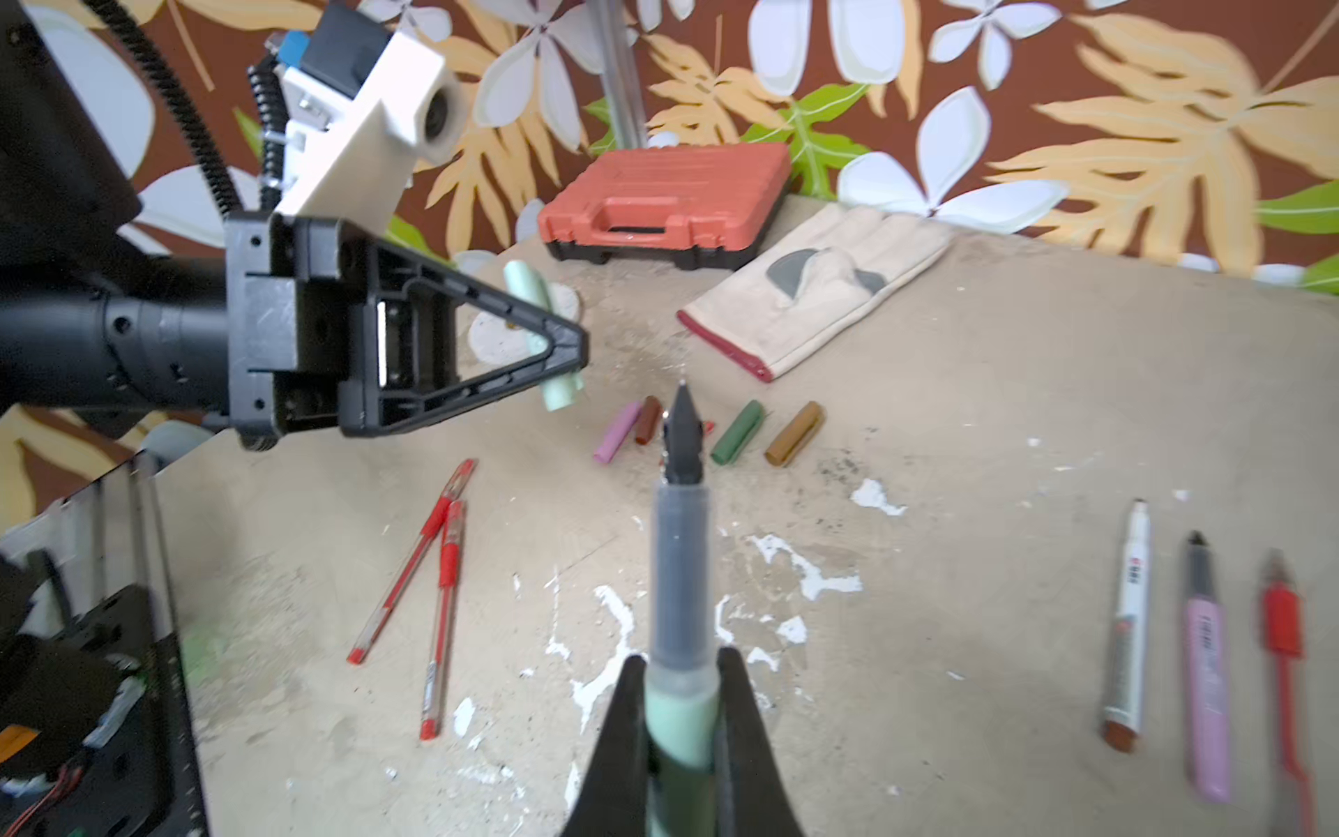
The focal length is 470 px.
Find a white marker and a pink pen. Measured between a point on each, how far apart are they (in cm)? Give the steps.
White marker: pixel (1123, 707), depth ≈ 20.5 cm
Pink pen: pixel (1206, 658), depth ≈ 20.9 cm
Gap across the image ≈ 4.5 cm
Depth gap = 20.9 − 20.5 = 0.4 cm
Straight-line distance = √(gap across the image² + depth gap²) = √(4.5² + 0.4²) = 4.5 cm
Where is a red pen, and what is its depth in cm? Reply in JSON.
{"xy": [457, 480], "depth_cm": 37.4}
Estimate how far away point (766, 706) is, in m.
0.24
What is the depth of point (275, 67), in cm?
17.5
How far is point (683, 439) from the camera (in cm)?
7.0
